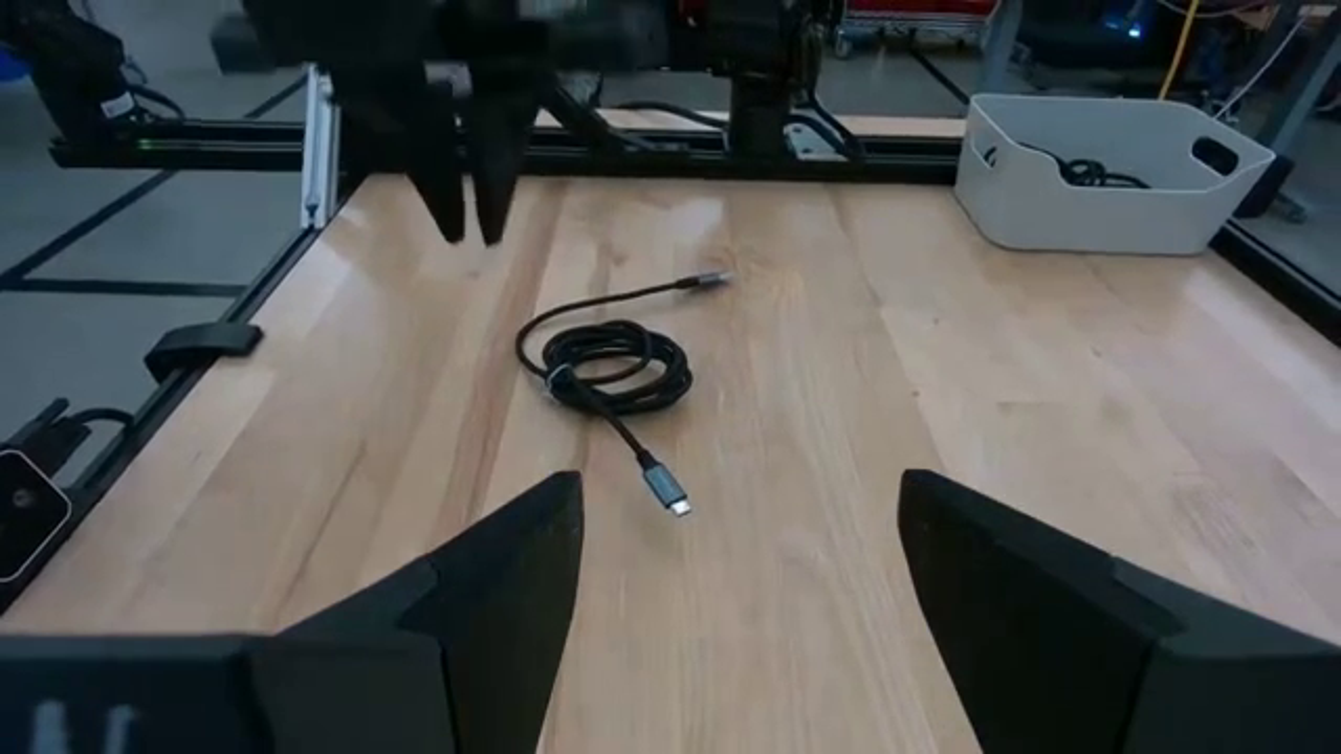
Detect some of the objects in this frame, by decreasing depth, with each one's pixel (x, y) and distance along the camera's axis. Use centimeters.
- black cable: [849, 145]; 61.9 cm
- black cable: [583, 122]; 58.9 cm
- white plastic bin: [1197, 168]; 54.8 cm
- black cable: [1078, 172]; 54.6 cm
- black cable: [560, 357]; 39.2 cm

